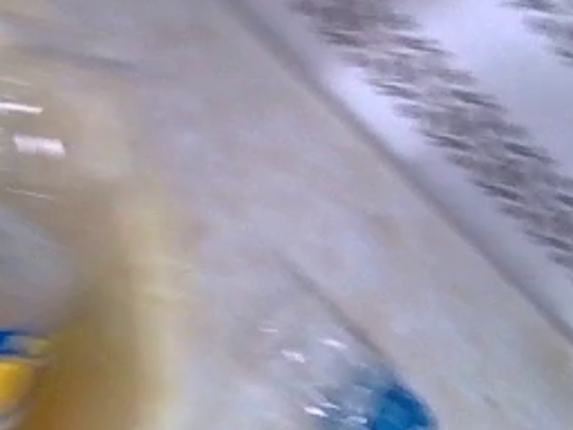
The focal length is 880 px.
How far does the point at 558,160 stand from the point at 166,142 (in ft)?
0.983

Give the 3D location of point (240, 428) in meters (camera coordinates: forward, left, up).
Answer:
(0.576, 0.031, -0.134)

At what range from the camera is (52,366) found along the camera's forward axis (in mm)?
225

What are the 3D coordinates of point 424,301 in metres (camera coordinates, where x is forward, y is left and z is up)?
(0.716, -0.104, -0.065)

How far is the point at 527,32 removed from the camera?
635mm

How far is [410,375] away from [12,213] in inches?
19.65

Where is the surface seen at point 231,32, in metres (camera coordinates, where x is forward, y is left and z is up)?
(0.698, 0.044, 0.146)

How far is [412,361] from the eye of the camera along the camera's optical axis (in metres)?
0.684

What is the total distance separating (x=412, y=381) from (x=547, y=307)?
7.42 inches

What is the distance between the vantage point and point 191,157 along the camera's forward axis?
24.79 inches

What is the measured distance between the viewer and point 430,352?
70.0 cm

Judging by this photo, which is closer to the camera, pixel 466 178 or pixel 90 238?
pixel 90 238

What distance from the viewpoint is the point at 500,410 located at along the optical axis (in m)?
0.720

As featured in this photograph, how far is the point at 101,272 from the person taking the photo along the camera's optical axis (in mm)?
222

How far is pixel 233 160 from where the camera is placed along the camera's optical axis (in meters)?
0.652

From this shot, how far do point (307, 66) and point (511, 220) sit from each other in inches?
8.25

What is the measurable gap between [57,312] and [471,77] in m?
0.520

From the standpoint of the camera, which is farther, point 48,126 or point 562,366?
point 562,366

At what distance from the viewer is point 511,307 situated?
774 mm

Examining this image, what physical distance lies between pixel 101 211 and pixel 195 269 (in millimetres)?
376
